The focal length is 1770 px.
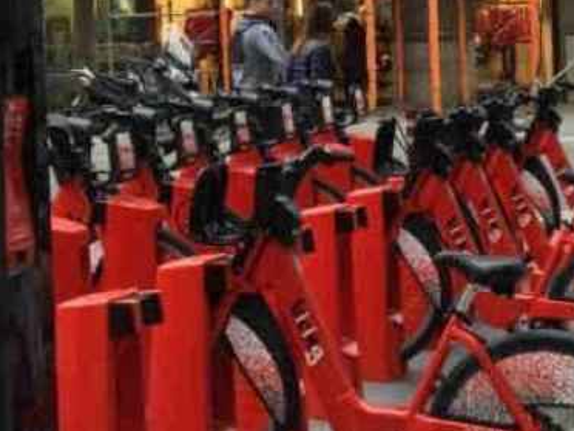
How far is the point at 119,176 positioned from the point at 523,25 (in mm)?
24656

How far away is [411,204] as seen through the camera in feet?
25.9

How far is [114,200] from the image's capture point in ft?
25.5

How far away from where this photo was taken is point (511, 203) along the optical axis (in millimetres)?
8914

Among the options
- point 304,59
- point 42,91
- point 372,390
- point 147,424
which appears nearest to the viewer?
point 42,91

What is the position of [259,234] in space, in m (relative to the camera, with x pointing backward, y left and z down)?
(-5.62, 0.09, 0.06)

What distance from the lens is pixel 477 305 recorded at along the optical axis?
7.37 metres

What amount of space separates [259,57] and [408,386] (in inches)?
193

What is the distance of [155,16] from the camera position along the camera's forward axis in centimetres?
3142

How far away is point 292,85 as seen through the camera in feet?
35.3

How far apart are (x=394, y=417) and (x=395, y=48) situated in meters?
26.4

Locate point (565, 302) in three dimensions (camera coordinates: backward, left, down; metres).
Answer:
(-7.06, -1.11, 0.35)

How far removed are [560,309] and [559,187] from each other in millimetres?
2747

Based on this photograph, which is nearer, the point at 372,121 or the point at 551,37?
the point at 372,121

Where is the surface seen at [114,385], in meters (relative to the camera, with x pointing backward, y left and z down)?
(-4.85, 0.47, 0.47)

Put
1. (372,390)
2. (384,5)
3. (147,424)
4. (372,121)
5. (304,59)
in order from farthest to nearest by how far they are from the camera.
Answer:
(384,5)
(372,121)
(304,59)
(372,390)
(147,424)

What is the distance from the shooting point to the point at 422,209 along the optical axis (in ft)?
26.0

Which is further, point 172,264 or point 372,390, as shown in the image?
point 372,390

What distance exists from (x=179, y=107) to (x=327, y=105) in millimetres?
2065

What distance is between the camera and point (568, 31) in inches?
1327

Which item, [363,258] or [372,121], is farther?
[372,121]

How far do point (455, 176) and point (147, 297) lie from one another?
12.0 feet

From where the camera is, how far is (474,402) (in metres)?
5.27
